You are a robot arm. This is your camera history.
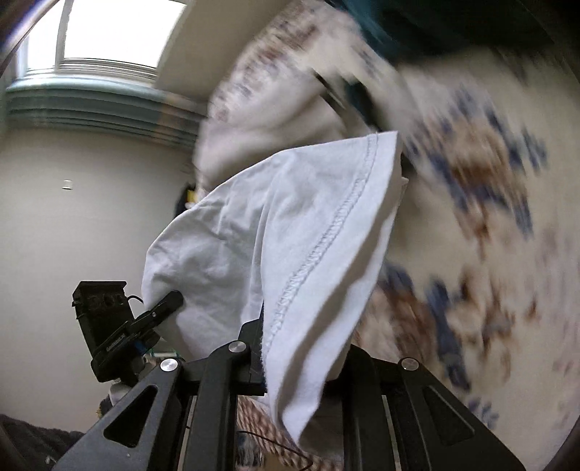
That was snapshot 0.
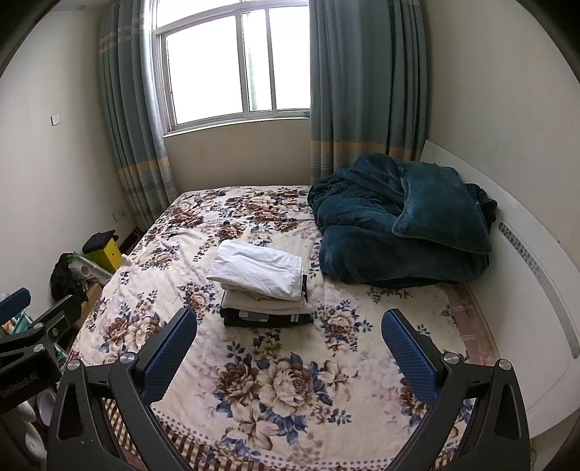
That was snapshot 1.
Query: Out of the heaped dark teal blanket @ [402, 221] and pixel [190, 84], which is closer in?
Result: heaped dark teal blanket @ [402, 221]
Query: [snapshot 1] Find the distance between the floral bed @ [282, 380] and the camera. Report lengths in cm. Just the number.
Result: 56.8
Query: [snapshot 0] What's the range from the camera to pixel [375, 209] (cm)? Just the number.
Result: 8.1
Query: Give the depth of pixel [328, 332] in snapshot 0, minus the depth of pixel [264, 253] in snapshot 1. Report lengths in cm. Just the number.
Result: -70.2
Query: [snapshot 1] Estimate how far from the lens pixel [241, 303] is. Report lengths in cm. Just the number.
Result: 66.6
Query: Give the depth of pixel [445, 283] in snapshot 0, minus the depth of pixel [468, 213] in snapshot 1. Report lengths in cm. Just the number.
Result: -37.7
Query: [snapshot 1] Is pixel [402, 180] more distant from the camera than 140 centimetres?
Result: no
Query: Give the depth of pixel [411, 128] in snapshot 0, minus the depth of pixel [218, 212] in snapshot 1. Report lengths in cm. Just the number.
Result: -101.5
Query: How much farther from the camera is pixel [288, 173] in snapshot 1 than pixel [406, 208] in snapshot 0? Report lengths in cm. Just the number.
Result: 141.8
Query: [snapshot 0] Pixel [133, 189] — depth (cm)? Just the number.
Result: 168.3
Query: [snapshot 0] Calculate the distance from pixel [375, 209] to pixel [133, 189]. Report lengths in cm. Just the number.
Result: 228.7
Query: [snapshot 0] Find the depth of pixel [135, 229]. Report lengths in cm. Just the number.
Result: 169.6
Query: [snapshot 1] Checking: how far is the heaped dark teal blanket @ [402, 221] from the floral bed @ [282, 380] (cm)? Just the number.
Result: 65.9
